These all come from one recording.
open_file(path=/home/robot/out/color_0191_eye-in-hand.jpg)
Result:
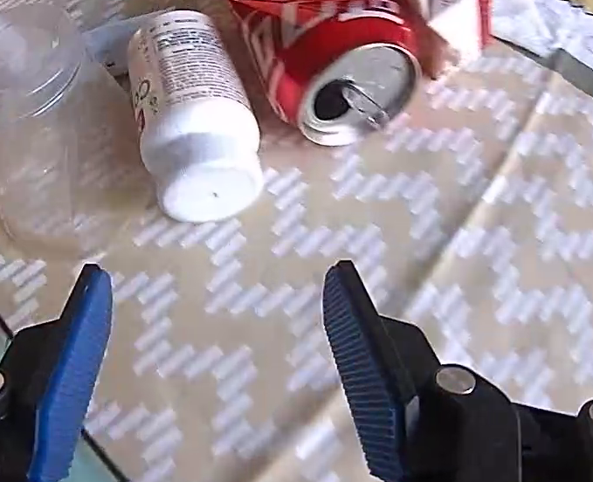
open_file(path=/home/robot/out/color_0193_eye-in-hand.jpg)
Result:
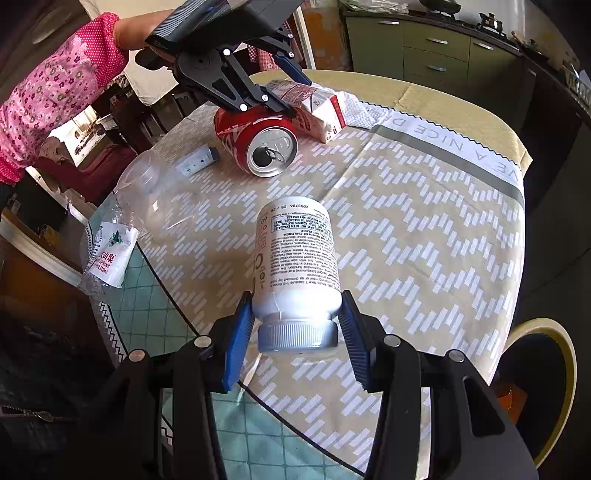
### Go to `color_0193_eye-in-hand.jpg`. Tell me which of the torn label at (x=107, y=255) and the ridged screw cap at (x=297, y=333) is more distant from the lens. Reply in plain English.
Of the two, the torn label at (x=107, y=255) and the ridged screw cap at (x=297, y=333), the farther is the torn label.

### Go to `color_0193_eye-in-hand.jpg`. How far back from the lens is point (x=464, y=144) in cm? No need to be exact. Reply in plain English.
The distance from the camera to point (x=464, y=144) is 20 cm.

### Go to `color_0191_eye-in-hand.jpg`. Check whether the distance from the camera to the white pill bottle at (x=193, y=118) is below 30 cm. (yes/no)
yes

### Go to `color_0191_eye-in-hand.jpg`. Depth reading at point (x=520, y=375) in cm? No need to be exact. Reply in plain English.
The camera is separated from point (x=520, y=375) by 19 cm.

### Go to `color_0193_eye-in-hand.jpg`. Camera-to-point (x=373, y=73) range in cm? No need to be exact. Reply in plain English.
The picture puts point (x=373, y=73) at a depth of 132 cm.

